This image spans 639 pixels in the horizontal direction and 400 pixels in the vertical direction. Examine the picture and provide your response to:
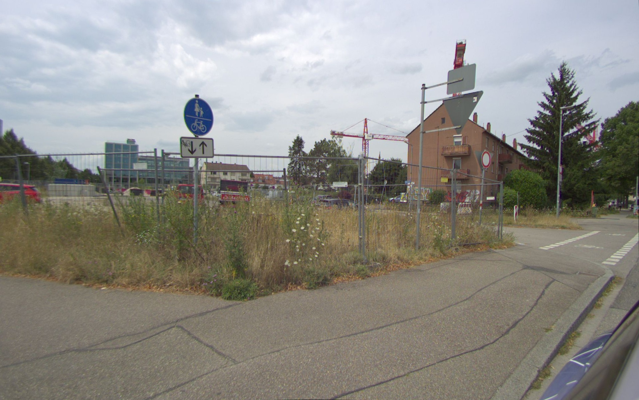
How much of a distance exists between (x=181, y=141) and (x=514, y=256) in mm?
7614

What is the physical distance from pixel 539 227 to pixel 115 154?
69.3ft

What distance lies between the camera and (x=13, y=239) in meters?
5.36

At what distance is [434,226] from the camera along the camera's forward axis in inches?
306

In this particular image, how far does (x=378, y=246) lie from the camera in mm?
6613

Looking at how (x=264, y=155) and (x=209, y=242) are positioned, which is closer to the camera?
(x=209, y=242)

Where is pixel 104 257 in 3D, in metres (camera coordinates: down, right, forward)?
(0.92, -3.31, 5.19)

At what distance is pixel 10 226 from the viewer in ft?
18.4

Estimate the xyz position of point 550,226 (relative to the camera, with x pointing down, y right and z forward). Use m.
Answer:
(1.69, 13.66, 19.17)

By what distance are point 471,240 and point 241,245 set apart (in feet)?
20.6

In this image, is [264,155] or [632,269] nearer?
[264,155]

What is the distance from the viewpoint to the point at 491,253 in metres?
7.82

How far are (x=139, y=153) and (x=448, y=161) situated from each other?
41.3m

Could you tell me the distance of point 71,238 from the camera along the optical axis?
19.7 ft

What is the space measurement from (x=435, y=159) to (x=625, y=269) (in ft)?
121

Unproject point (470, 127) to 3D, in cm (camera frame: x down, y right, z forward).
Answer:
(-801, 1882, 4003)

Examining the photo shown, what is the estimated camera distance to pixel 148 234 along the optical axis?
578 cm

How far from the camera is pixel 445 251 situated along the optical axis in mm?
7500

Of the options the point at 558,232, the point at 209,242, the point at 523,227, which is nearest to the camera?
the point at 209,242

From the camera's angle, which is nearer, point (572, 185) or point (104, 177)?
point (104, 177)

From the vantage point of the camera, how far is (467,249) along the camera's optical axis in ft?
26.8

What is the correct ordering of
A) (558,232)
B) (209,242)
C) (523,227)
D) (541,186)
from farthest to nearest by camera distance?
(541,186), (523,227), (558,232), (209,242)

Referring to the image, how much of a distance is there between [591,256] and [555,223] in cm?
1218
